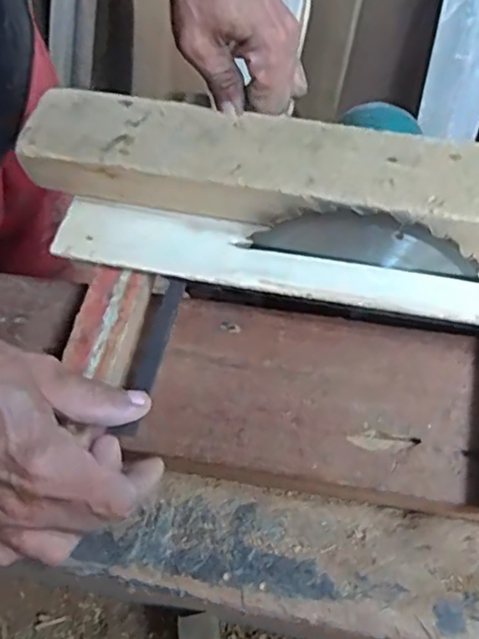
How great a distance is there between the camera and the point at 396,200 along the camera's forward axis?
0.377m

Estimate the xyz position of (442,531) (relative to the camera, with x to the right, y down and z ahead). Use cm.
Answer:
(12.2, 12.8, 36.4)

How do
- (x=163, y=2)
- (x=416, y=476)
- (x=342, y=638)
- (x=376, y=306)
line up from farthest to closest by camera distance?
(x=163, y=2), (x=342, y=638), (x=376, y=306), (x=416, y=476)

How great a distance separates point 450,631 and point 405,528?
6.1 cm

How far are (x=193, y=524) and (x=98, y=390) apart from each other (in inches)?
4.09

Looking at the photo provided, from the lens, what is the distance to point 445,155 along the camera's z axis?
38.6 cm

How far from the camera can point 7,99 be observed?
0.598 meters

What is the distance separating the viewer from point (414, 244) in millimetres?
377

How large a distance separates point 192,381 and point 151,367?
0.027 meters

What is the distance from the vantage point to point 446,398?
371mm

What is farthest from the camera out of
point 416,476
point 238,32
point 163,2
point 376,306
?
point 163,2

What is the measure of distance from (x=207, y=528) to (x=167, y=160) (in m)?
0.230

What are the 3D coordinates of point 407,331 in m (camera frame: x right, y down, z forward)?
(0.108, 0.008, 0.397)

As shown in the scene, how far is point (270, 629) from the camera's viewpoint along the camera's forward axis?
687 millimetres

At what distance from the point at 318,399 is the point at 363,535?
0.087 metres

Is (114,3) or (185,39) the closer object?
(185,39)

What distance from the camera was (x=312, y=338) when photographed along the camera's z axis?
1.316 feet

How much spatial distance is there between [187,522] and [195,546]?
0.052 feet

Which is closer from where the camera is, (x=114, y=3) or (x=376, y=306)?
(x=376, y=306)

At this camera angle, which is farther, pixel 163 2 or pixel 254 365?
pixel 163 2

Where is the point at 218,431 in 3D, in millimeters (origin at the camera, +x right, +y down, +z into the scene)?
(-12, 67, 374)

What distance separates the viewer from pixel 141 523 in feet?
1.253

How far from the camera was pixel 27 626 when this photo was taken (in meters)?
0.684
